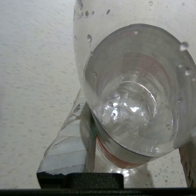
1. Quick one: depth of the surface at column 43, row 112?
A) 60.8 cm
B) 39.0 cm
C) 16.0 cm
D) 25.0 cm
D
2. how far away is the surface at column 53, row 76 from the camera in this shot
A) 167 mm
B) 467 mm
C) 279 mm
C
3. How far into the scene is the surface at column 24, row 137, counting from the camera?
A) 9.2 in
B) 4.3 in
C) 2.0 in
A
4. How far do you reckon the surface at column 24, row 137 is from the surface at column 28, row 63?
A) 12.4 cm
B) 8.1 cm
A
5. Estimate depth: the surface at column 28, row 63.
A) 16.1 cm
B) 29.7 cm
B
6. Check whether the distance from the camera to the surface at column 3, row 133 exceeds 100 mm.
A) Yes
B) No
A
